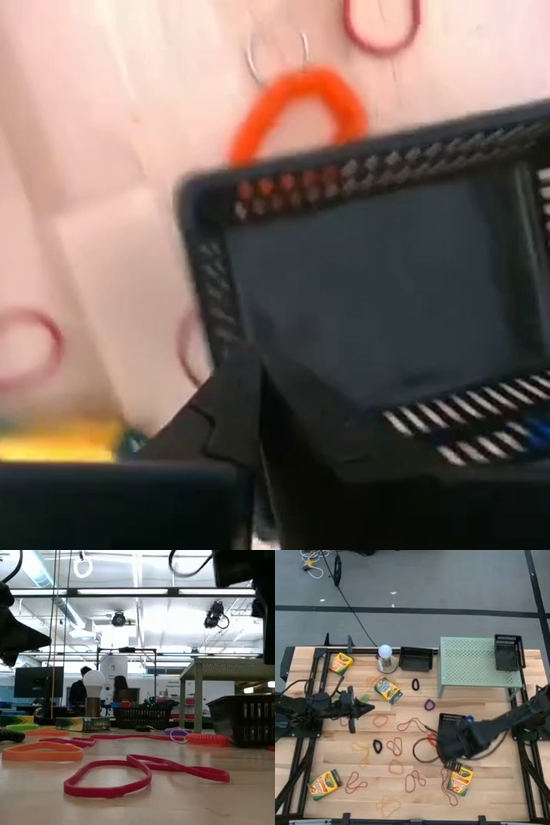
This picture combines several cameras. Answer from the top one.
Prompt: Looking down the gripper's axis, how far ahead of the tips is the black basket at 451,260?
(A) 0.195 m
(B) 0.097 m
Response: (B)

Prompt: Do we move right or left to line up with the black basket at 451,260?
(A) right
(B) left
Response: (A)

